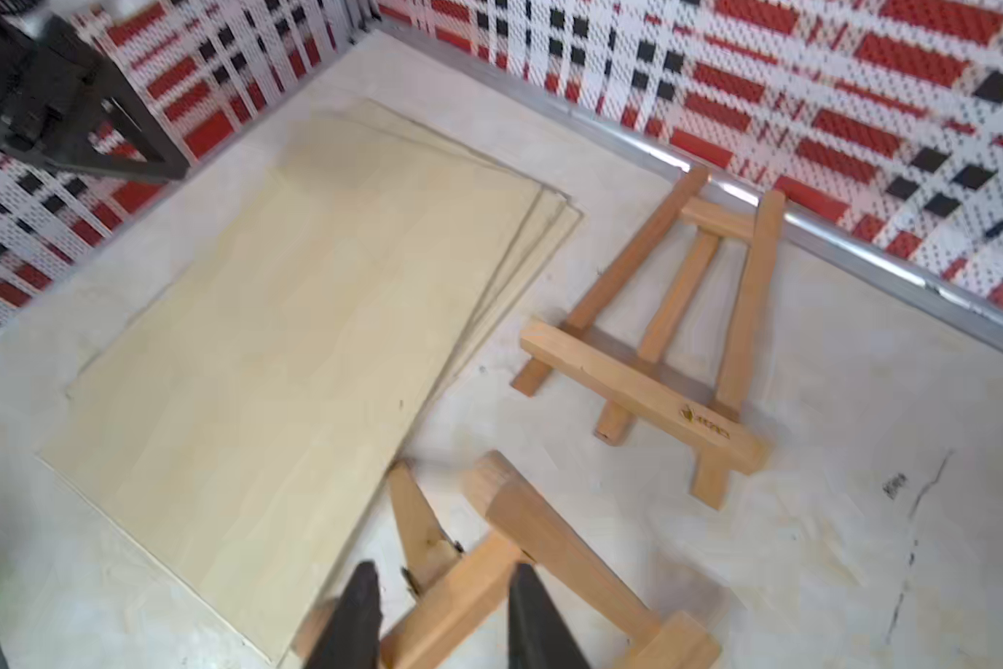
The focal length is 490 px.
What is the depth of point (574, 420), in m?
0.417
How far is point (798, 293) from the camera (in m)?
0.437
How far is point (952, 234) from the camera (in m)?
0.432
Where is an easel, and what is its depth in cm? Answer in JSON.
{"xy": [462, 584], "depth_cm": 17.9}
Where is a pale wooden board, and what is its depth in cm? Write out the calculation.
Position in the image: (245, 410)
Edge pixels: (156, 557), (394, 137)
Apparent size = √((394 - 156)² + (557 - 137)²) = 483 px
Physical size ≈ 46.3 cm
Depth = focal length · physical size / apparent size = 490 · 46.3 / 483 = 47.0 cm
